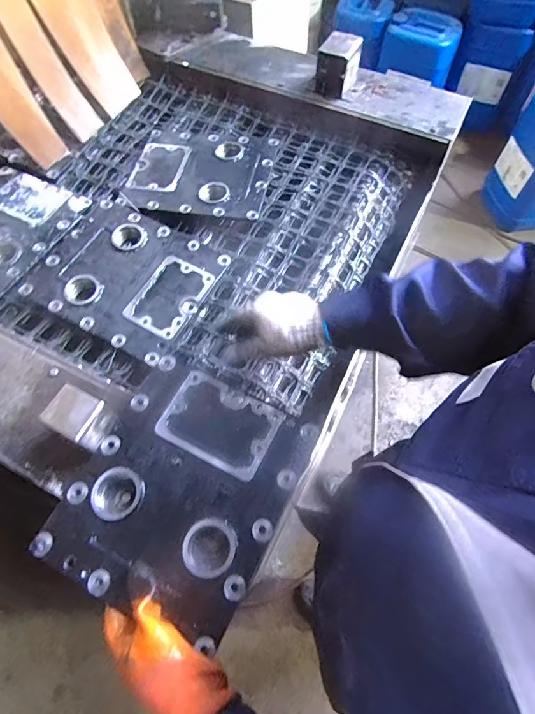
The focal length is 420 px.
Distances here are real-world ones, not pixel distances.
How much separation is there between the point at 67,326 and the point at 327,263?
1.358 feet

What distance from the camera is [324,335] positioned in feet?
1.37

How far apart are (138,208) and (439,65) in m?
1.50

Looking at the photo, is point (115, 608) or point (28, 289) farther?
point (28, 289)

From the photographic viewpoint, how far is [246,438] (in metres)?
0.47

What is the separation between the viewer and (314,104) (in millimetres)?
764

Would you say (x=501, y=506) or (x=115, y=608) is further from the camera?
(x=115, y=608)

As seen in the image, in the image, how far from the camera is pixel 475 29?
1.49 metres

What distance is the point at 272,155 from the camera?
2.473ft

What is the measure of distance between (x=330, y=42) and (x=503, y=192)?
3.667 feet

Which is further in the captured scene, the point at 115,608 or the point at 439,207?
the point at 439,207

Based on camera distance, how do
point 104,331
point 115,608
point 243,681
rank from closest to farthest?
point 115,608 → point 104,331 → point 243,681

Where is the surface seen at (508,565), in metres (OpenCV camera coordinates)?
(0.098, 0.085, 0.169)

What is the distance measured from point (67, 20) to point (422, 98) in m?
0.63

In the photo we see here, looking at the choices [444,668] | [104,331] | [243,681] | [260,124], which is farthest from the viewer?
[243,681]

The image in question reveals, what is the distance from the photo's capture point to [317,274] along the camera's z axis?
665mm

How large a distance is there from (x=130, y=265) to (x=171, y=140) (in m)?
0.30

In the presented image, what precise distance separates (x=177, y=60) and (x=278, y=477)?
2.735ft

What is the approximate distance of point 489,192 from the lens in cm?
162.4

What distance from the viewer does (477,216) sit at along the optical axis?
5.506 feet

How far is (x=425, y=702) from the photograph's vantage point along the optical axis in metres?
0.18

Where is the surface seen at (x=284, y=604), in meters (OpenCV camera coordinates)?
(0.048, 0.699, 1.177)

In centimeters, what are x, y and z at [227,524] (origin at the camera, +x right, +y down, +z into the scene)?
(-4.1, 17.3, 42.9)
